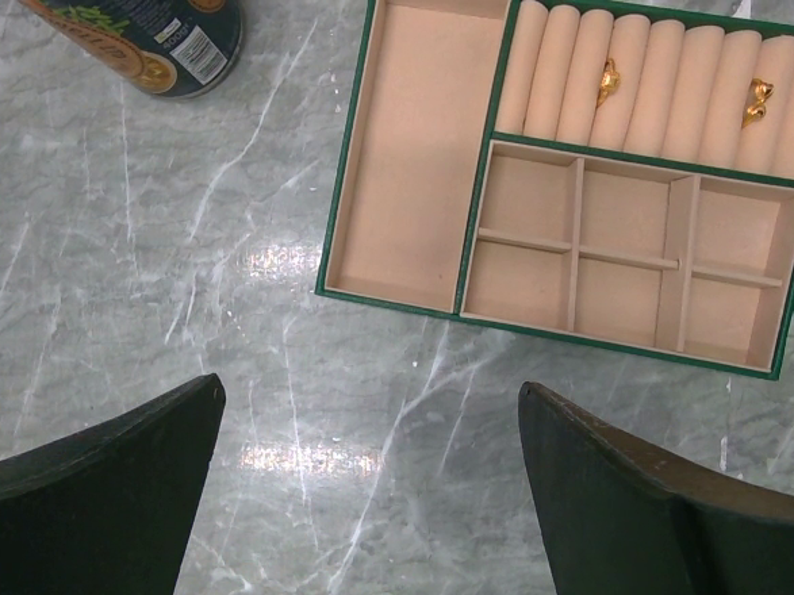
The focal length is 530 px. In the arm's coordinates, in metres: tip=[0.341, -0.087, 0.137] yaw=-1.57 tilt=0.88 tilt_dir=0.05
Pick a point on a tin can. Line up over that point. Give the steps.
Tin can: at (176, 48)
Where the gripper would land: (393, 362)
Error right in the picture ≈ -0.095 m
Error up in the picture ≈ 0.141 m
Picture right, in the arm's axes = (cos(yaw), sin(yaw)) = (cos(-1.57), sin(-1.57)) = (0.001, -1.000)
Picture up, in the arm's axes = (-sin(yaw), cos(yaw)) = (1.000, 0.001)
Move = error right · picture right + error up · picture up = -0.095 · (0.001, -1.000) + 0.141 · (1.000, 0.001) = (0.141, 0.095) m
Target = tip + move = (0.341, -0.087) + (0.141, 0.095) = (0.482, 0.008) m
Distance to move = √(0.141² + 0.095²) = 0.170 m
Lined up already (within 0.02 m)? 0.170 ≥ 0.02, so no
